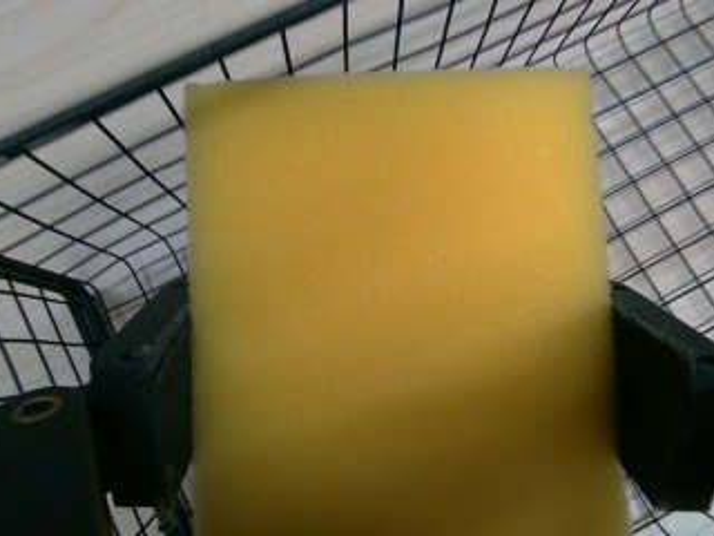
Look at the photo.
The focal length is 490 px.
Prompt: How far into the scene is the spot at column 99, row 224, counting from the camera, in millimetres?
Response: 158 millimetres

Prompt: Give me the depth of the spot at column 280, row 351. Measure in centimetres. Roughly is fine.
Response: 7 centimetres

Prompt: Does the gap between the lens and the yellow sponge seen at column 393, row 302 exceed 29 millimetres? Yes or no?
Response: Yes

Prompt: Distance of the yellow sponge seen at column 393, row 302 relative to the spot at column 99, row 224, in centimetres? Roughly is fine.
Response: 13 centimetres

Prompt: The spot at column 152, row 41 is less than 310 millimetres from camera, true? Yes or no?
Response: Yes

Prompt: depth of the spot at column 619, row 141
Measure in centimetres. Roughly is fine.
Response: 16 centimetres

